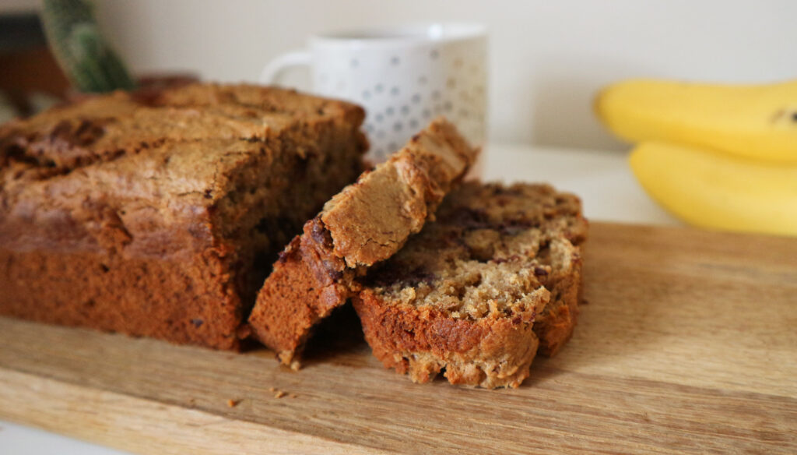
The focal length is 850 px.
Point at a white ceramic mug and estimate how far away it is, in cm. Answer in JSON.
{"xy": [401, 78], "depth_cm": 43.0}
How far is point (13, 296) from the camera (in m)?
0.369
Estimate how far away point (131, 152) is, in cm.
34.1
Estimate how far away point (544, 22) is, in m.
0.528
